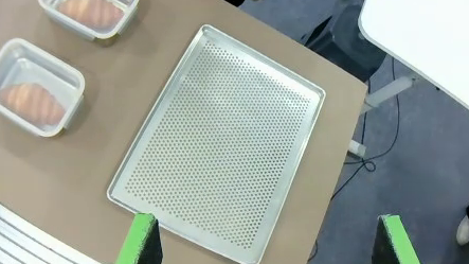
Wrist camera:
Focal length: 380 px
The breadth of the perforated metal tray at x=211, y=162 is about 30.6 cm.
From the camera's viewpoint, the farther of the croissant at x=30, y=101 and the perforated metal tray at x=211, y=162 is the perforated metal tray.
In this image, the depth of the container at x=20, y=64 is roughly 63.7 cm.
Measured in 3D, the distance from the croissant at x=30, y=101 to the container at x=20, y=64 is 10.7 cm.
